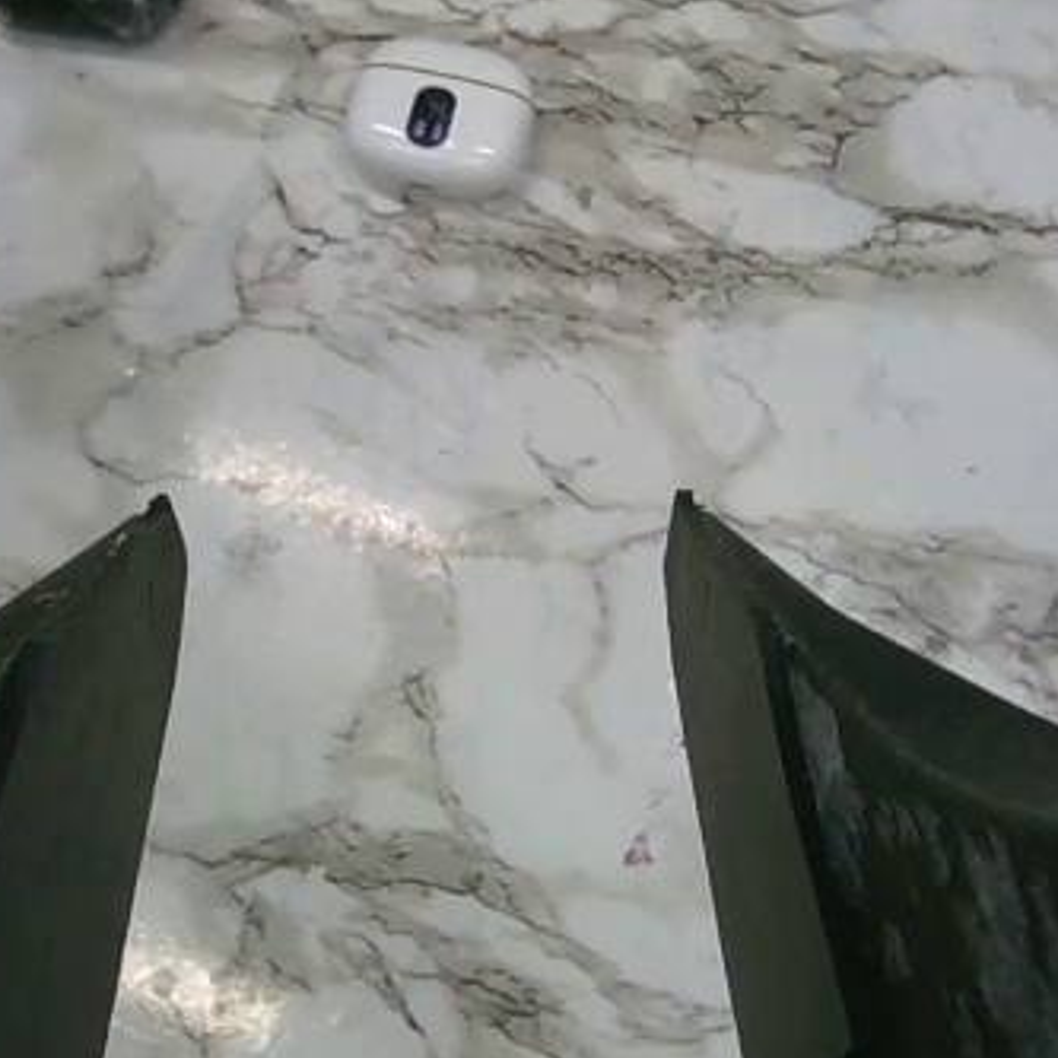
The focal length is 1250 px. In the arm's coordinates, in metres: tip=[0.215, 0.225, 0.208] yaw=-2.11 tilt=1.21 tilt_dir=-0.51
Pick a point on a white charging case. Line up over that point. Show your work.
White charging case: at (440, 115)
Spot straight below the gripper: (502, 701)
Gap right in the image ~ -0.014 m
Gap up in the image ~ 0.160 m
Image right, in the arm's axes = (cos(yaw), sin(yaw)) = (cos(-2.11), sin(-2.11)) = (-0.513, -0.858)
Image up, in the arm's axes = (-sin(yaw), cos(yaw)) = (0.858, -0.513)
Move = gap right * image right + gap up * image up = -0.014 * (-0.513, -0.858) + 0.160 * (0.858, -0.513) = (0.144, -0.070) m
New position = tip + move = (0.215, 0.225) + (0.144, -0.070) = (0.359, 0.155) m
Distance to move = sqrt(0.144**2 + (-0.070)**2) = 0.160 m
Already lined up (within 0.02 m)? 0.160 >= 0.02, so no
